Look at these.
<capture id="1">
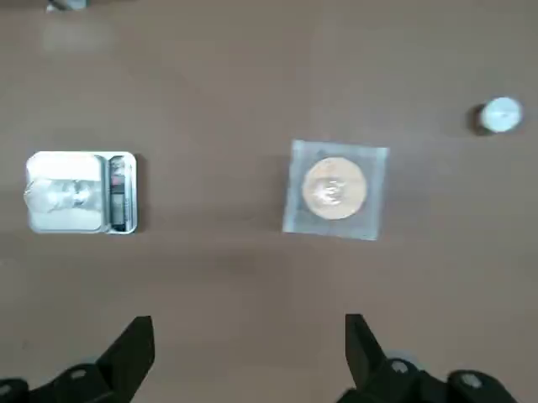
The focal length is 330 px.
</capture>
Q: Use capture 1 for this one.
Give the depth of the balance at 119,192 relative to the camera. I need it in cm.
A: 58.3 centimeters
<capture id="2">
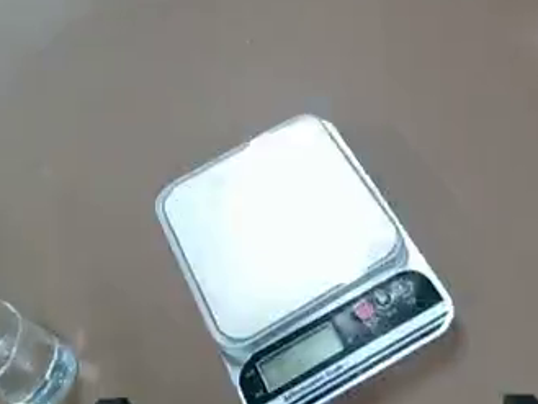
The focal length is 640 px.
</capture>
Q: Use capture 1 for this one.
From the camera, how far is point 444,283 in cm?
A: 54.6 centimeters
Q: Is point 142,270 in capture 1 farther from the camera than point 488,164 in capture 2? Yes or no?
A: yes
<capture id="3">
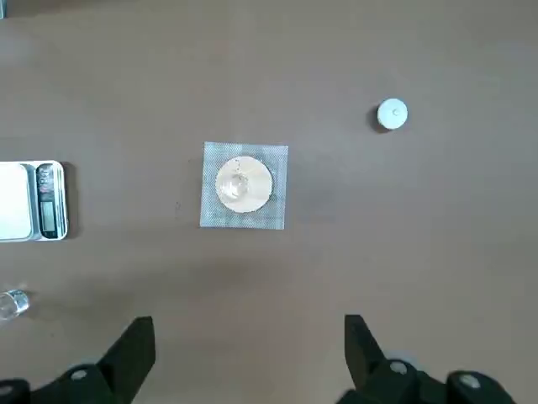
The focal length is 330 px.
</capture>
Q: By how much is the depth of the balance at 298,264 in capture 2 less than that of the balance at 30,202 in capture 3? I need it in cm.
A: 15.9 centimeters
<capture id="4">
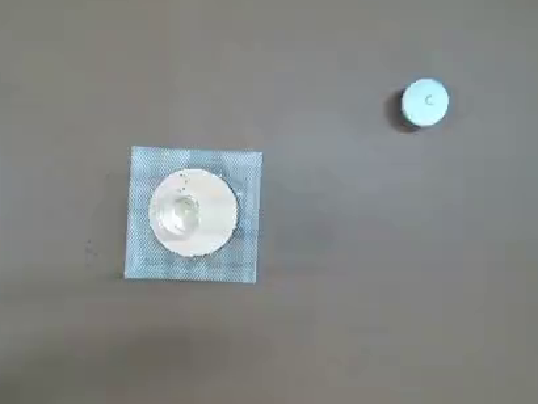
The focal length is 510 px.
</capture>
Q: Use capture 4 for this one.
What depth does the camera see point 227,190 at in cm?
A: 48.0 centimeters
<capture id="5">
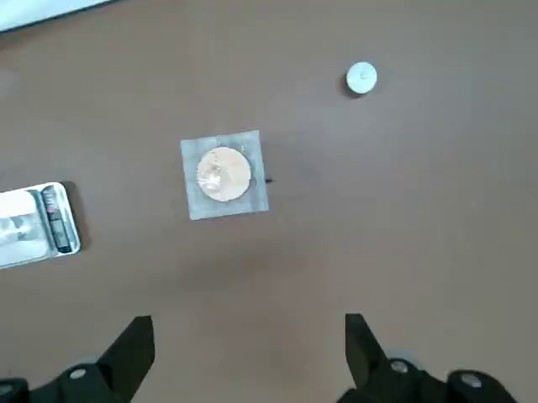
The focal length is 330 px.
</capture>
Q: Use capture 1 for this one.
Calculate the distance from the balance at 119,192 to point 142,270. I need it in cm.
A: 15.2 centimeters
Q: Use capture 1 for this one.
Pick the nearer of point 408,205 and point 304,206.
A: point 304,206
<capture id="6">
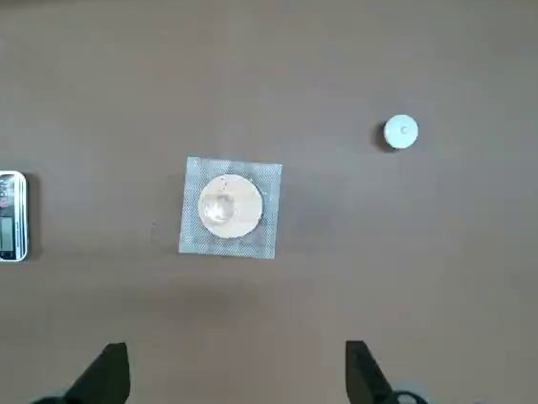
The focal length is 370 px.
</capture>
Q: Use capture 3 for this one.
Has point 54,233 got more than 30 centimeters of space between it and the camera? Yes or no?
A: yes
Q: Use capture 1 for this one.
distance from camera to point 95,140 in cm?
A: 60.6 centimeters
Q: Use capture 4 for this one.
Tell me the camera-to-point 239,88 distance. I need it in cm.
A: 60.6 centimeters
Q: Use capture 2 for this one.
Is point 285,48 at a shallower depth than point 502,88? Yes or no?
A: no
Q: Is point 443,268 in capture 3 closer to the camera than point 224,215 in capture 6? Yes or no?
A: no
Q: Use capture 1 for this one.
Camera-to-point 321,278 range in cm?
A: 57.2 centimeters
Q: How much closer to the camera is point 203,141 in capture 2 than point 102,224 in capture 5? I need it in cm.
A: 10.7 centimeters
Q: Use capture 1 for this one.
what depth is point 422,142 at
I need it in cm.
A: 53.3 centimeters
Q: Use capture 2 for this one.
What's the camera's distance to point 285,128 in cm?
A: 48.8 centimeters
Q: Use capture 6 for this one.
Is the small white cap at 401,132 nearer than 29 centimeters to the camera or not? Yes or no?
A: no
